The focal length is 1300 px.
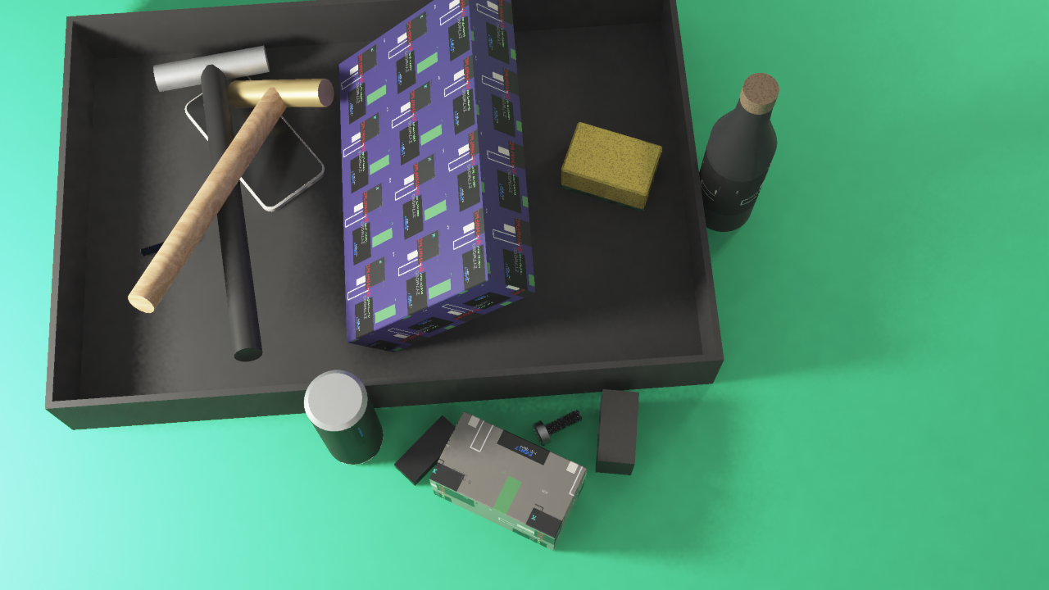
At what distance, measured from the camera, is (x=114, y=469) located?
1.20 metres

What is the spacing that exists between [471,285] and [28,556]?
1.569 ft

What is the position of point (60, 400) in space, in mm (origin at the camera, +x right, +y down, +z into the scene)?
(-416, 94, 1161)

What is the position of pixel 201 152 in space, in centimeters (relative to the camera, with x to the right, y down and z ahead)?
(-32.5, -14.3, 130.4)

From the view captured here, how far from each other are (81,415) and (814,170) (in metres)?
0.74

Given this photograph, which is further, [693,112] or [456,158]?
[693,112]

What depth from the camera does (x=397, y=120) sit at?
1.20 meters

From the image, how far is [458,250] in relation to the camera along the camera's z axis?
1.10m

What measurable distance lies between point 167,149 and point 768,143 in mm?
598

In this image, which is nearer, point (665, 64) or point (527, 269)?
point (527, 269)

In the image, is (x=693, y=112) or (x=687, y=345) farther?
(x=693, y=112)

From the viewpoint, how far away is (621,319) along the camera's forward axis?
1.24 meters

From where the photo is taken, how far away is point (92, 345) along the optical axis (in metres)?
1.23

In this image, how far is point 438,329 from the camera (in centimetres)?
117.5

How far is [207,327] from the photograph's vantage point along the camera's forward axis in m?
1.24

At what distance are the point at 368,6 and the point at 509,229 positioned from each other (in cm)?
32.5

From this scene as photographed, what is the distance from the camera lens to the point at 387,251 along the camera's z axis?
117.6 cm
